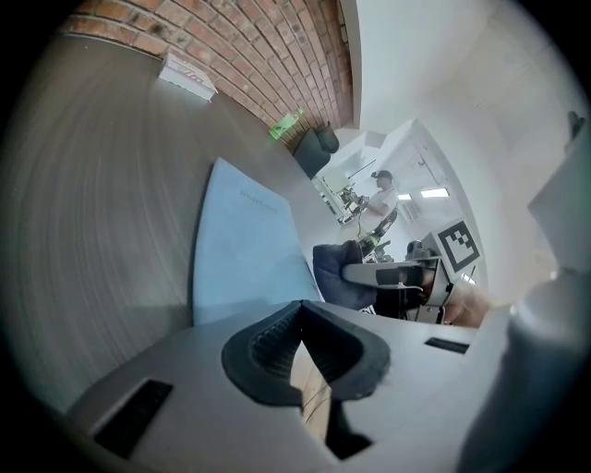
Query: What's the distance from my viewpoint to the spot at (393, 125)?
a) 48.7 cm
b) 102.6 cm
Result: b
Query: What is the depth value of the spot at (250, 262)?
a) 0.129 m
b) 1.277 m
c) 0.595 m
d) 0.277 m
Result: a
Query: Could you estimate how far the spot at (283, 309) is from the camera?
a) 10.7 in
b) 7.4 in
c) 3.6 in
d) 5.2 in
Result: c
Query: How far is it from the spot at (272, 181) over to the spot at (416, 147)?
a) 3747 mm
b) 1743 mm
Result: a
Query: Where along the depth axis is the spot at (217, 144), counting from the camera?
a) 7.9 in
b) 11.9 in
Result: a
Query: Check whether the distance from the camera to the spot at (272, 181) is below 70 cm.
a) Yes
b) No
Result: a
